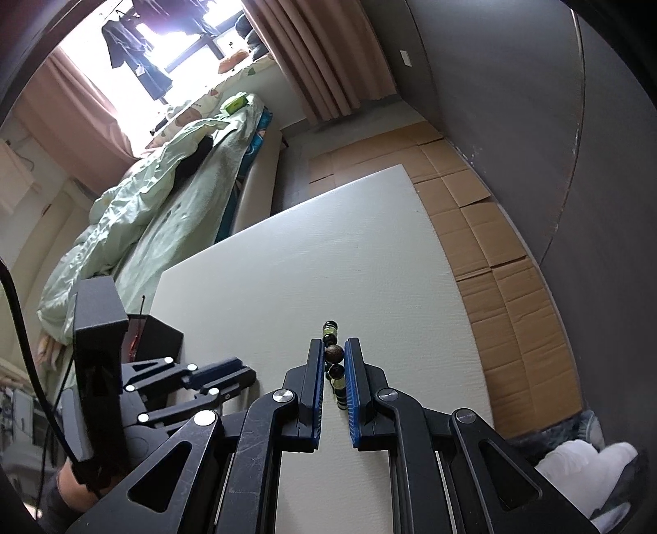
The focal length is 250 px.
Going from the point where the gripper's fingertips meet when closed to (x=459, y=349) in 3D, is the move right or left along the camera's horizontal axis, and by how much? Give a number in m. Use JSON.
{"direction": "right", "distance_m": 0.083}

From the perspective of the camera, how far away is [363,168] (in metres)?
1.03

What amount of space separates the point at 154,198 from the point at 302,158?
915 mm

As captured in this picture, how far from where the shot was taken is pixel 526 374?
1.395 ft

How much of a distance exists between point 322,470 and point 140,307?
1.439 ft

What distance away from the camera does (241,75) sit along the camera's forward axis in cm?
111.4

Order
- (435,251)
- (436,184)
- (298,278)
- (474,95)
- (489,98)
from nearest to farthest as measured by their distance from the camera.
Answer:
1. (435,251)
2. (298,278)
3. (489,98)
4. (474,95)
5. (436,184)

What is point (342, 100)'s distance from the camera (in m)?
1.23

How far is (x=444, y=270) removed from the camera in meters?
0.18

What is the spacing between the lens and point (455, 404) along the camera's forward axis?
0.13m

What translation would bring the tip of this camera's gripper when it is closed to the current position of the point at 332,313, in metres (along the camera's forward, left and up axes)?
(0.078, 0.001, 0.012)

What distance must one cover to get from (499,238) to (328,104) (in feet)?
4.09

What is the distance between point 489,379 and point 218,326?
1.825 ft

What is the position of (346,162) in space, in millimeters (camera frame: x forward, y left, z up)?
(1108, -71, 569)

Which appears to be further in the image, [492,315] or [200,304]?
[492,315]

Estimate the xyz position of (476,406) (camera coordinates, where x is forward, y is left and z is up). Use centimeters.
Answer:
(12.4, -8.9, -7.6)

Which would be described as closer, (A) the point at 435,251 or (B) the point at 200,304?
(A) the point at 435,251

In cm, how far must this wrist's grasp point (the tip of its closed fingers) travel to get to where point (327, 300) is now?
9.0

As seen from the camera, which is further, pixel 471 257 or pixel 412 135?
pixel 412 135

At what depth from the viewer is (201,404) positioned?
0.15 m

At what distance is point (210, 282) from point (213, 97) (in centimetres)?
163.4

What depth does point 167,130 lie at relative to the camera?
1.31 metres

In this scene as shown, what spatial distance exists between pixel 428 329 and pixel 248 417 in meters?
0.14

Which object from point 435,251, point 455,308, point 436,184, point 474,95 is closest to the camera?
point 455,308

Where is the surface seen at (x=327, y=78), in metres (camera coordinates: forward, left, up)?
(1.099, 0.023, 1.164)

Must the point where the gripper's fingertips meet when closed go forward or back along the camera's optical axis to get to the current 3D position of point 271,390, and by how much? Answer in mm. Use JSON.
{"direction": "forward", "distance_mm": 65}

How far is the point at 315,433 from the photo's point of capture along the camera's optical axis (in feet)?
0.21
